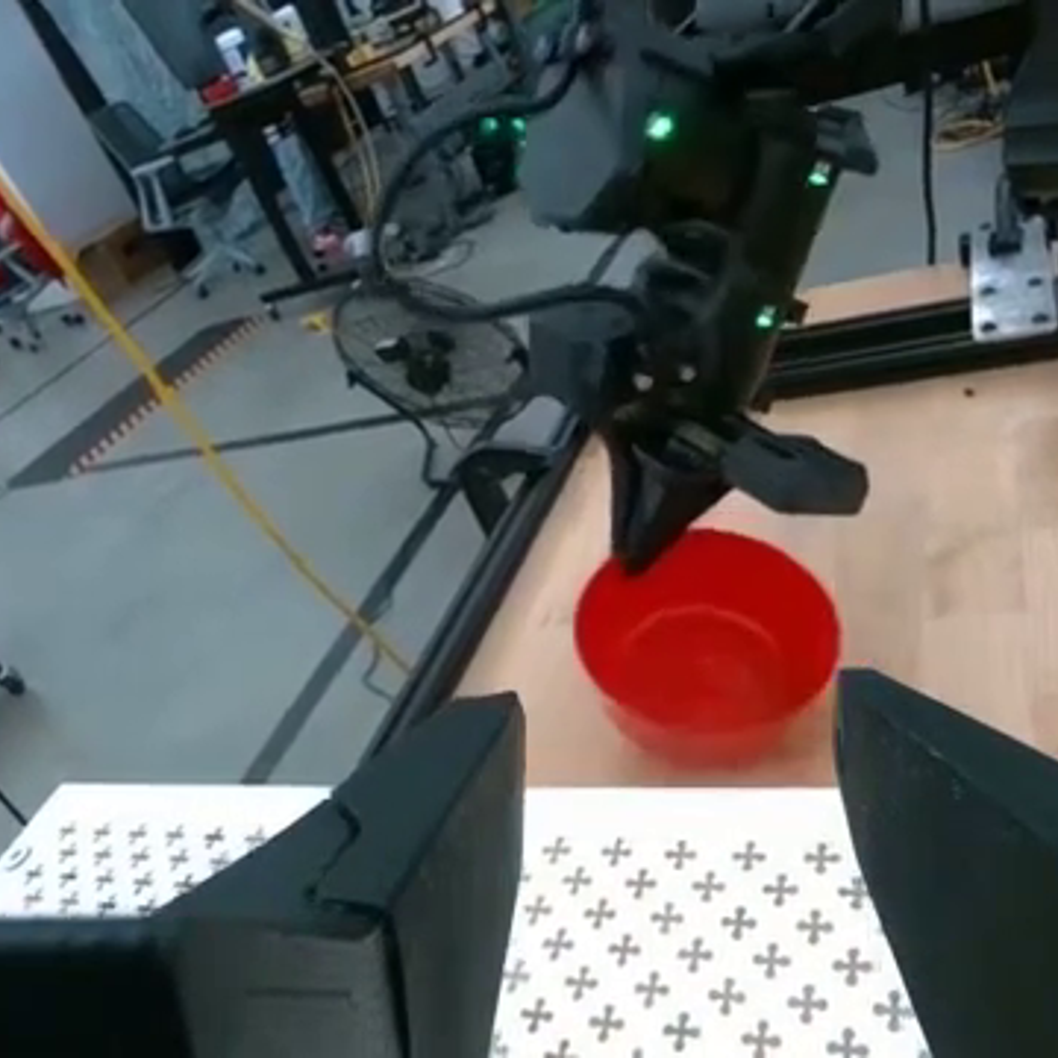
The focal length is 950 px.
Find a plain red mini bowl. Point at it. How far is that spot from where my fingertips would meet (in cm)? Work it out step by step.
Where the fingertips would meet: pixel (669, 705), depth ~ 11.0 cm
Plain red mini bowl: pixel (706, 636), depth ~ 45.9 cm
Forward = object depth - fingertip depth = 45.9 - 11.0 = 34.9 cm
Right of the fingertips ~ 5.0 cm
Down from the fingertips ~ 2.8 cm
Total distance = sqrt(forward**2 + right**2 + down**2) = sqrt(34.9**2 + 5.0**2 + 2.8**2) = 35.4 cm
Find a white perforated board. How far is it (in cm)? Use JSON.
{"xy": [700, 944], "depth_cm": 19.9}
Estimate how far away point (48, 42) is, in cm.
502.3
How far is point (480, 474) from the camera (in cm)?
70.3
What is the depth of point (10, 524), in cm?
359.1
